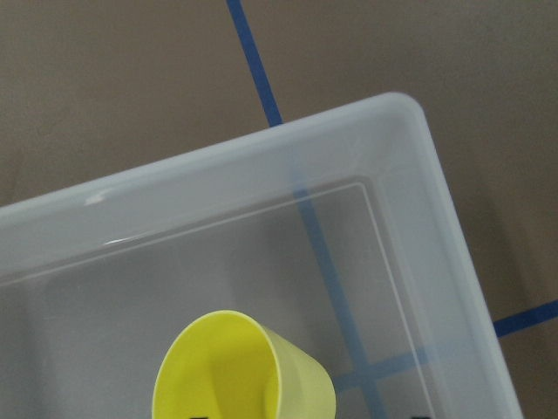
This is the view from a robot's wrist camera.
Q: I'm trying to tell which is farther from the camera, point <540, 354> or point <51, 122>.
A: point <51, 122>
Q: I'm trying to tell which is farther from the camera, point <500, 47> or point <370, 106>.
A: point <500, 47>
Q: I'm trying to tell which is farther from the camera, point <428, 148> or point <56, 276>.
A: point <56, 276>
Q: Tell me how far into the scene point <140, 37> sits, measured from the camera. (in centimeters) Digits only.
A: 31.8
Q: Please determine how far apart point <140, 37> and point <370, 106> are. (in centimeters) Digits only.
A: 21.6
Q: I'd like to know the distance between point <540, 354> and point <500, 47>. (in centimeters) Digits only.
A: 21.3
